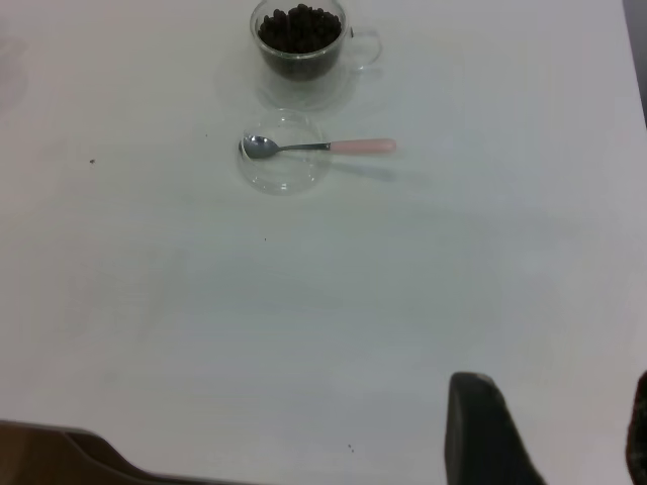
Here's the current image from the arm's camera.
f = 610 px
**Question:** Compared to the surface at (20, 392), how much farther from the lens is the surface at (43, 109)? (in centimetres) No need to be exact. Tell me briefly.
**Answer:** The surface at (43, 109) is farther by 13 cm.

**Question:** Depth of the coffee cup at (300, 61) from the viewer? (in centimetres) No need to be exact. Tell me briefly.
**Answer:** About 54 cm.

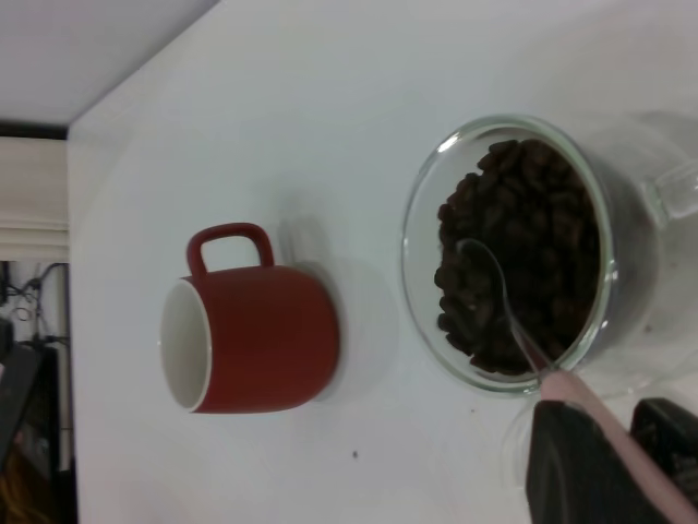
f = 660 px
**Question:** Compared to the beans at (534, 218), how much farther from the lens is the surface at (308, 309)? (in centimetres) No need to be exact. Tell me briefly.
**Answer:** The surface at (308, 309) is farther by 19 cm.

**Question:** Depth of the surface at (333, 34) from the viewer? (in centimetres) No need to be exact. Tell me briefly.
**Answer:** About 42 cm.

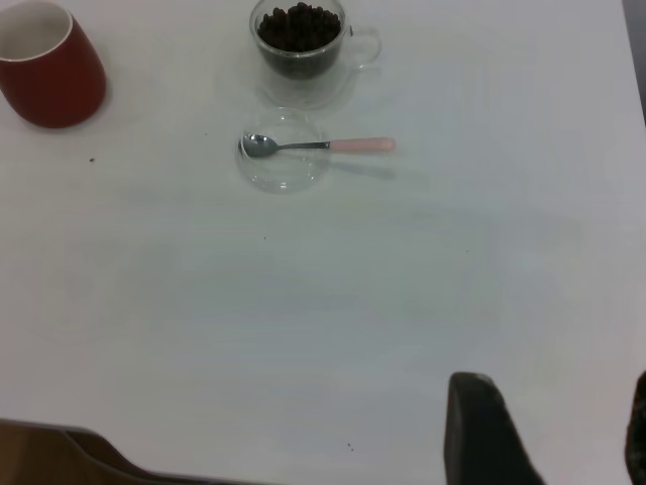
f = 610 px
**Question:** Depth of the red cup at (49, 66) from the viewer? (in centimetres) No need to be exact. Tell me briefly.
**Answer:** About 53 cm.

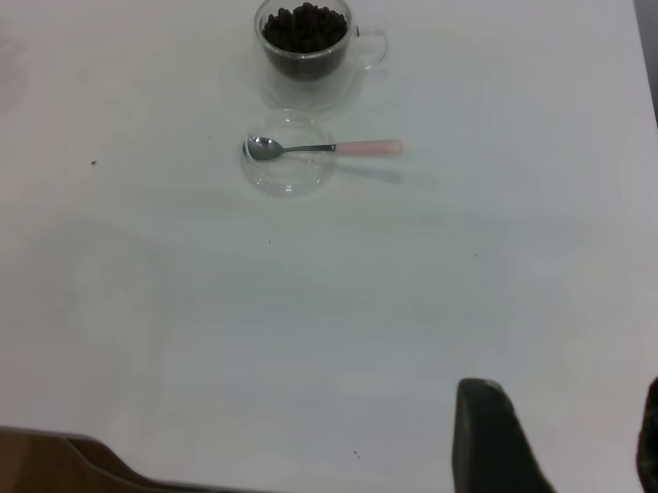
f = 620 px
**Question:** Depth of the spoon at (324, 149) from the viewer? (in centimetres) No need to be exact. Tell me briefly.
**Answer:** About 58 cm.

